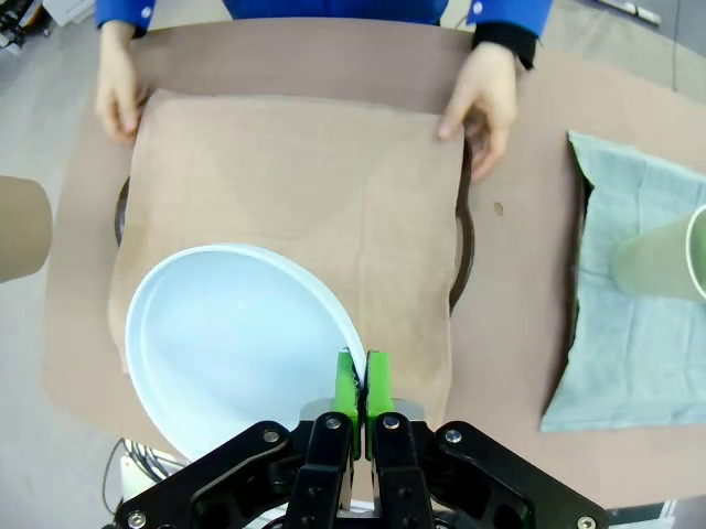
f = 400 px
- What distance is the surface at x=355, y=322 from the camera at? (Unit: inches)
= 16.7
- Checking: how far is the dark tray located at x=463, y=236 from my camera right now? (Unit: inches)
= 15.7
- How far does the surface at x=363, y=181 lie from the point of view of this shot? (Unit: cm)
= 43.5
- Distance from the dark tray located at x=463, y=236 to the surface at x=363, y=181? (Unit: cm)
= 12.6
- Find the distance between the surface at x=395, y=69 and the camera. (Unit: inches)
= 17.6
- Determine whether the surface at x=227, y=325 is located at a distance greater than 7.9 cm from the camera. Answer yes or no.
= yes
